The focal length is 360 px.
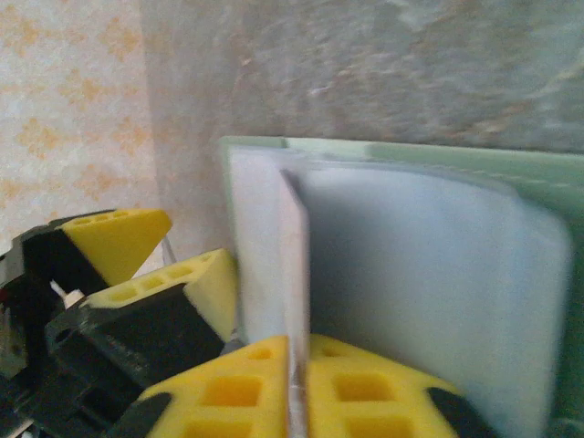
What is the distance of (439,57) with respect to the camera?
0.064 metres

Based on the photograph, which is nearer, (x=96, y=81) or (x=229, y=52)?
(x=229, y=52)

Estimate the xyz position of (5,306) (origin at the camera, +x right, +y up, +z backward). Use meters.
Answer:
(-0.127, -0.039, -0.155)

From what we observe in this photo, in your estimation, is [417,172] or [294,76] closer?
[417,172]

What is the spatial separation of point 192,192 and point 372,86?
0.250 m

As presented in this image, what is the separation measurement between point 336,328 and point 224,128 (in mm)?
133

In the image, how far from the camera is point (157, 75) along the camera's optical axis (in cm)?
41.2

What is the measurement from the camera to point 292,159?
11.0 centimetres

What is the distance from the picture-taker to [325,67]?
9.7 centimetres

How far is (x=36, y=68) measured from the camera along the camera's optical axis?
1.610 ft

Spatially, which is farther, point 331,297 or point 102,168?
point 102,168

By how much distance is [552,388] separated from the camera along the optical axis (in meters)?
0.054

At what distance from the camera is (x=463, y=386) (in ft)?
0.216

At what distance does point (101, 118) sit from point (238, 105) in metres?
0.476

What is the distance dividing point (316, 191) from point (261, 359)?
0.148 ft

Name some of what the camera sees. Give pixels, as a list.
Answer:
- pale credit card [293, 255]

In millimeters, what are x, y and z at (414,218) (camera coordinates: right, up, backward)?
(24, 0, -71)

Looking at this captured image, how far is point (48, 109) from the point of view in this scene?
1.679 feet
